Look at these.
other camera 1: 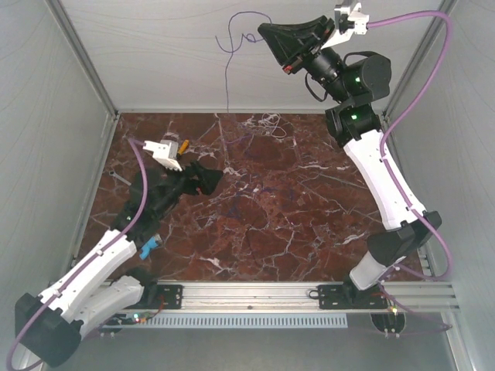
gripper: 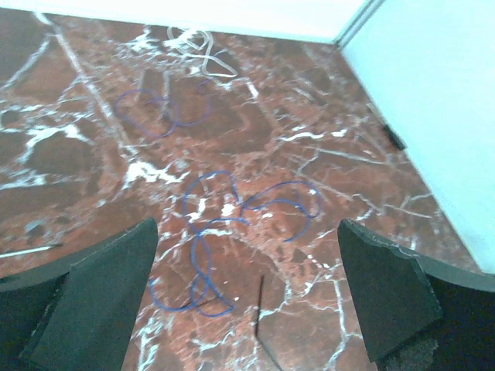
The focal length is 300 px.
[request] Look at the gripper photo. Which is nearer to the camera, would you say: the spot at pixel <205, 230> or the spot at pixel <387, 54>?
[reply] the spot at pixel <205, 230>
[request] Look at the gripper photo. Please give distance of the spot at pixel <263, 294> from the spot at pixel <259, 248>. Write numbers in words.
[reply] six centimetres
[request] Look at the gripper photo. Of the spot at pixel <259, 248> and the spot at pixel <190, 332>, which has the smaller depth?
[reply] the spot at pixel <190, 332>
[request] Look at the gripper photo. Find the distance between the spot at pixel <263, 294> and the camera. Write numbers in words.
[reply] forty centimetres
